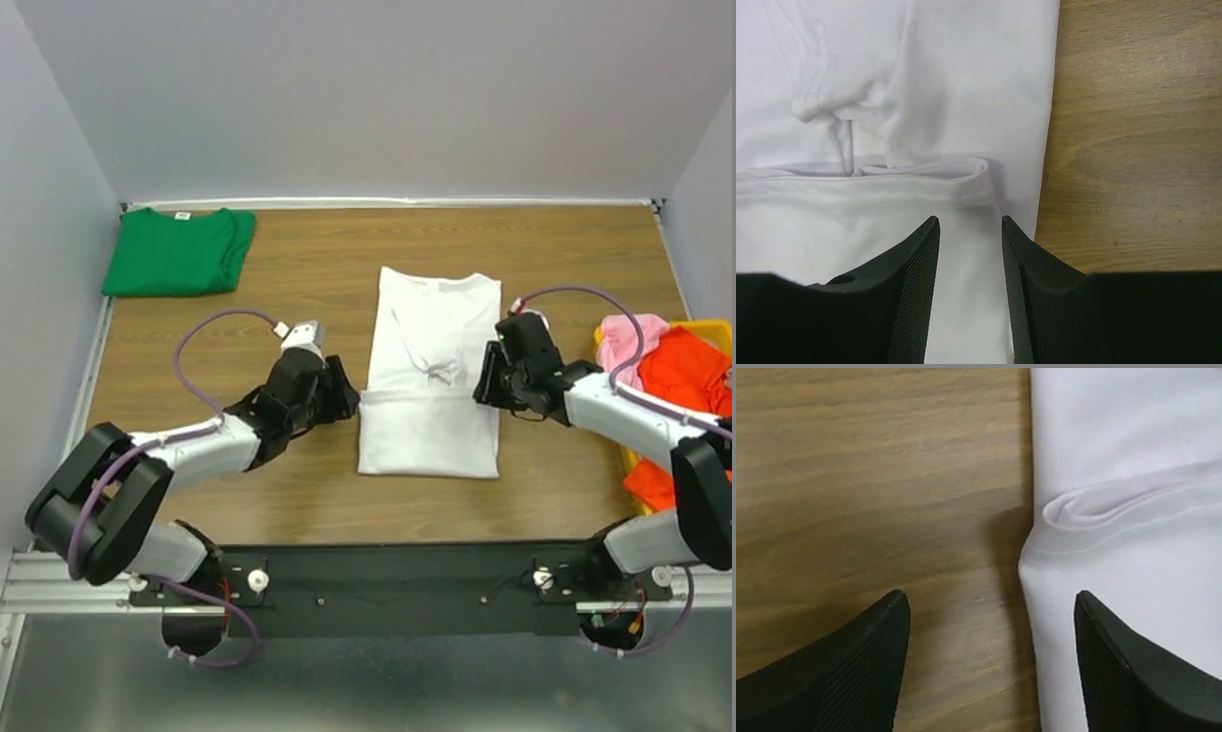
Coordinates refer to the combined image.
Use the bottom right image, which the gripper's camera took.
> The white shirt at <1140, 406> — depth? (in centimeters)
19.8cm
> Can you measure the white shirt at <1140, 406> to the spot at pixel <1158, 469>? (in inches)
1.0in
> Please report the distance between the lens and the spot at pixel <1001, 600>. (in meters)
0.189m
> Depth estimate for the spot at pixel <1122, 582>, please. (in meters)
0.198m
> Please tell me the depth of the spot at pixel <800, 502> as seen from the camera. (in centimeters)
16.1cm
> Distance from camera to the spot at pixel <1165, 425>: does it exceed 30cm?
no
